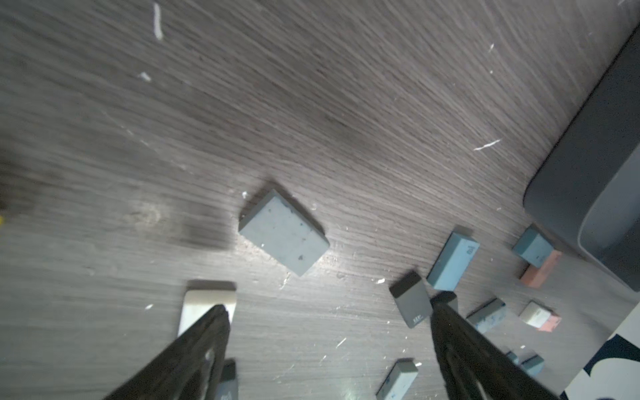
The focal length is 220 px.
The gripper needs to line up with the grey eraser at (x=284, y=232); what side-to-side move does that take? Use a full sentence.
The sideways correction needed to align the end effector with the grey eraser at (x=284, y=232) is 21 mm to the left.
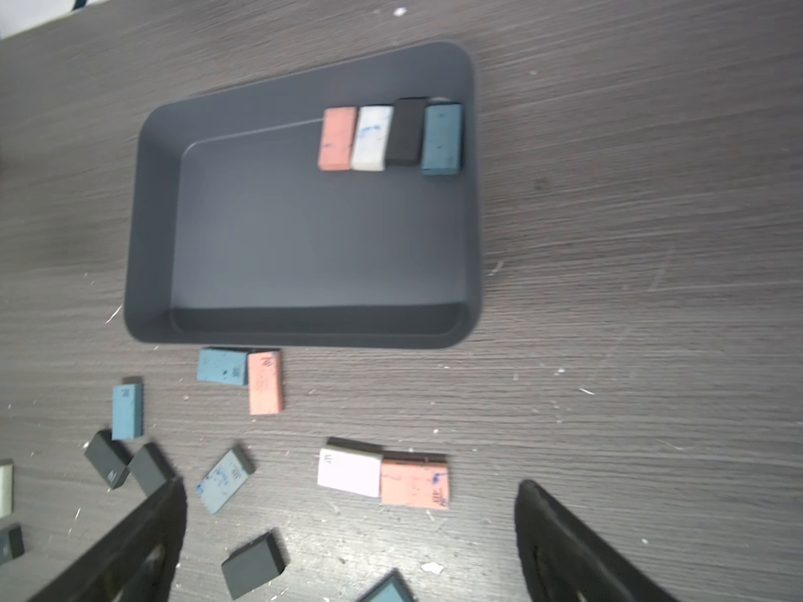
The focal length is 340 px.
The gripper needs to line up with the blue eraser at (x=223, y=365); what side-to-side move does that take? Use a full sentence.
The sideways correction needed to align the end effector with the blue eraser at (x=223, y=365) is 113 mm to the left.
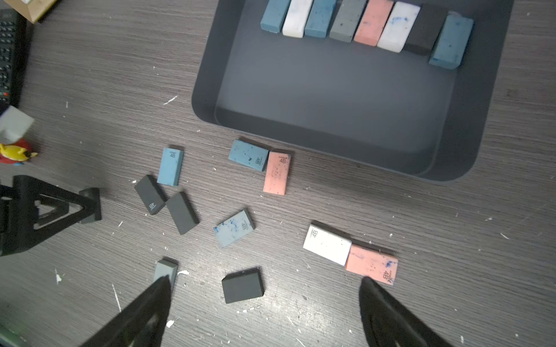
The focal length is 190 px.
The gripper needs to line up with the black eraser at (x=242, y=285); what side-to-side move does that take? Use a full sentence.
The sideways correction needed to align the end effector with the black eraser at (x=242, y=285) is 33 mm to the left.
